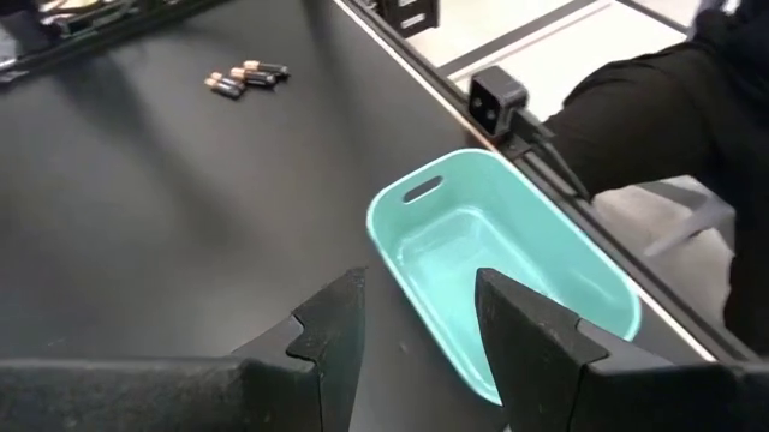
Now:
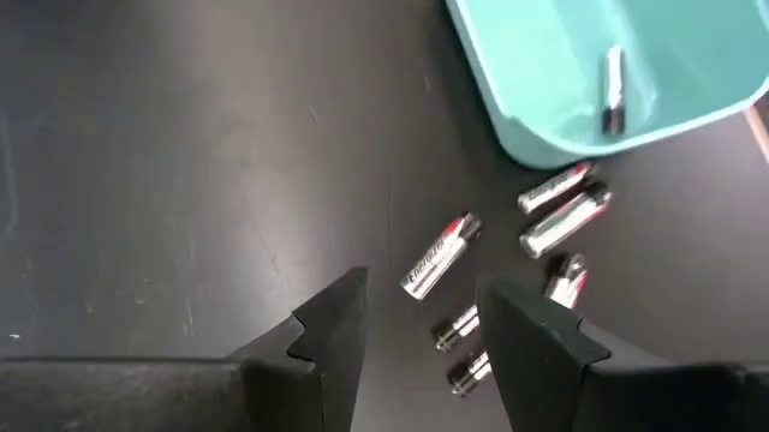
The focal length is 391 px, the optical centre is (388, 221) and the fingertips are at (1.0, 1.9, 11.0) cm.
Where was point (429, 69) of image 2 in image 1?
[405, 338]
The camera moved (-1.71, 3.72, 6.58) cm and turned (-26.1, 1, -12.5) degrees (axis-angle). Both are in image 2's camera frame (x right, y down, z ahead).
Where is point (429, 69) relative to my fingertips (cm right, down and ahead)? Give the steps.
Same point in image 1: (405, 338)
Lens distortion: small
Corrected for the turn = (405, 338) rotated by (26.1, -1, 12.5) degrees = (392, 158)
Disparity in y = 158 - 69 = 89 px
Pixels from centre = 158 - 221 = -63 px
Depth = (focal length × move down - pixels from centre × move ahead) / disparity = (391 × 3.72 - (-63) × 6.58) / 89 = (1454.52 - (-414.54)) / 89 = 1869.06 / 89 = 21.0 cm
Right of the camera = (x - centre x) × depth / focal length = (429 - 388) × 21.0 / 391 = 2.2 cm
Down from the camera = (y - centre y) × depth / focal length = (69 - 221) × 21.0 / 391 = -8.2 cm
From the fingertips = (right, down, depth) - fingertips = (2.2, -8.2, 21.0) - (1.0, 1.9, 11.0) = (1.2, -10.1, 10.0) cm
Between the fingers? no
